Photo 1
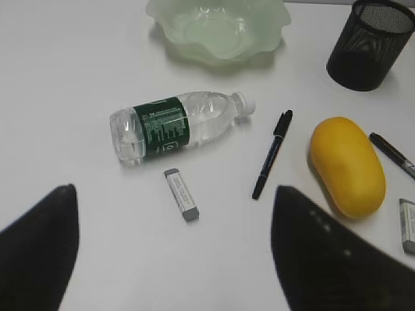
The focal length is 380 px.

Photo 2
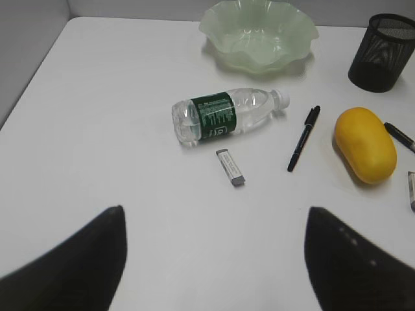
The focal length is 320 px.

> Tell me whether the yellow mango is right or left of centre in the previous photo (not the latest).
Right
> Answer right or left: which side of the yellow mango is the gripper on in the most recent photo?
Left
